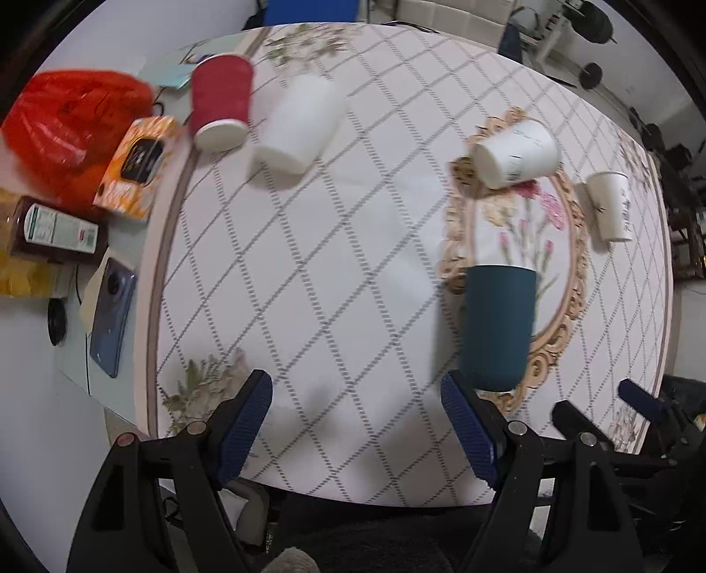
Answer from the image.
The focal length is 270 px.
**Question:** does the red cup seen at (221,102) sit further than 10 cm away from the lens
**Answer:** Yes.

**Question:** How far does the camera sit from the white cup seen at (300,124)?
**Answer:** ~20.5 cm.

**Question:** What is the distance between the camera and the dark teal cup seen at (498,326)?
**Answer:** ~19.4 cm.

